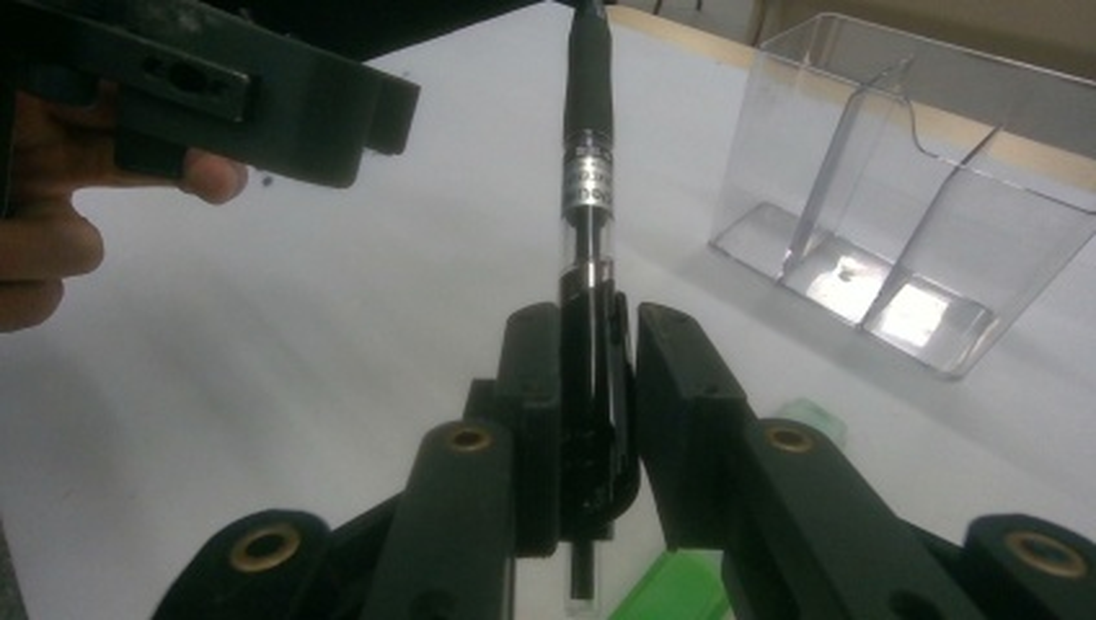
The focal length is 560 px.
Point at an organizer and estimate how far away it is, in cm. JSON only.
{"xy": [908, 200], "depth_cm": 20.6}
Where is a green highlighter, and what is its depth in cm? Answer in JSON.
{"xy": [678, 592], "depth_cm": 16.3}
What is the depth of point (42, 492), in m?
0.198
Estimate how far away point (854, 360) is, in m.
0.241
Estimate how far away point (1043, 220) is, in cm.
17.9
